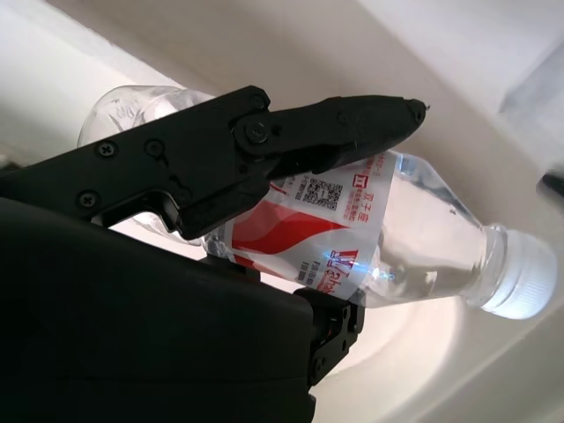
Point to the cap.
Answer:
(522, 273)

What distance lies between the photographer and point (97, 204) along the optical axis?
0.07m
